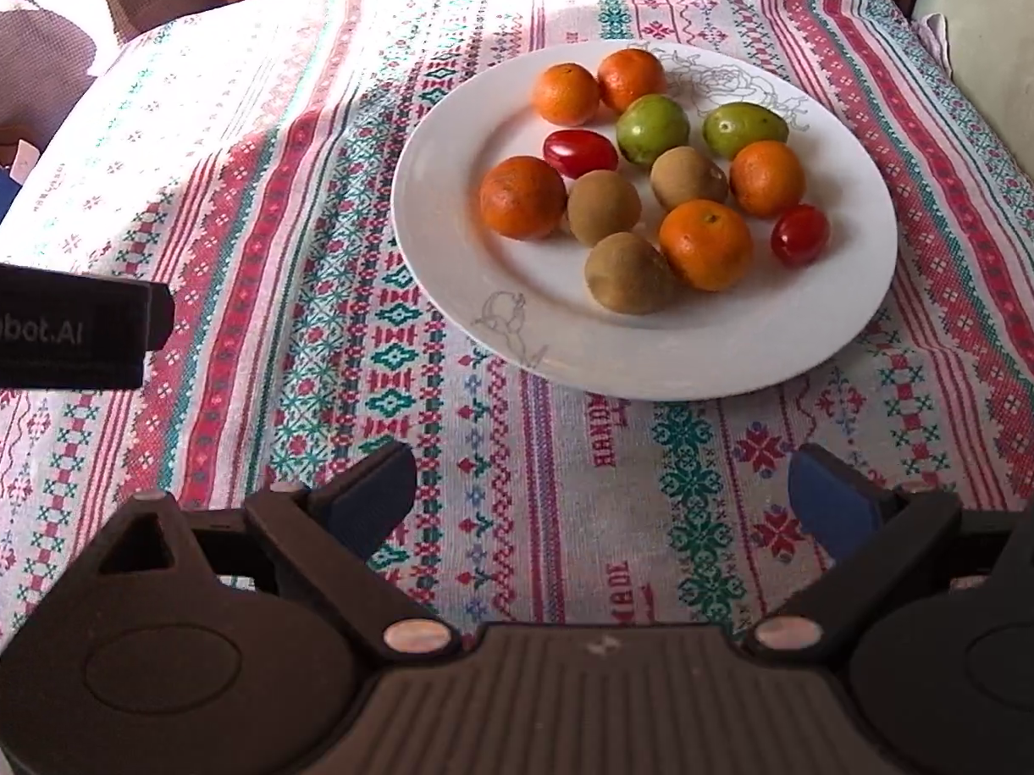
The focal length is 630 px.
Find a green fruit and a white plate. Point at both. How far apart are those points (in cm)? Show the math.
Green fruit: pixel (655, 124), depth ≈ 24.8 cm
White plate: pixel (518, 296), depth ≈ 21.5 cm
Difference in the image plane ≈ 8.6 cm
Depth difference = 24.8 − 21.5 = 3.3 cm
Distance = √(difference in the image plane² + depth difference²) = √(8.6² + 3.3²) = 9.2 cm
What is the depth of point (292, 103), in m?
0.30
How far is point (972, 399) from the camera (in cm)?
19.9
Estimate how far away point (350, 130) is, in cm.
28.2
